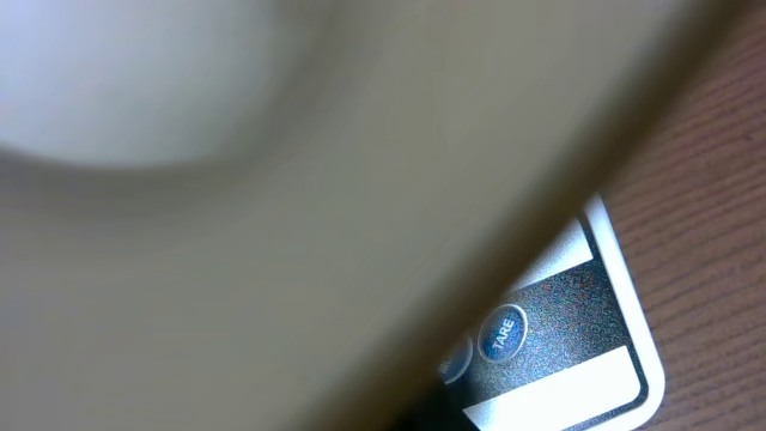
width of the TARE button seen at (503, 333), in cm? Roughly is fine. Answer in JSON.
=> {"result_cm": 1}
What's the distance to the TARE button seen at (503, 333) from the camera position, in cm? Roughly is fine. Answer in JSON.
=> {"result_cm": 9}
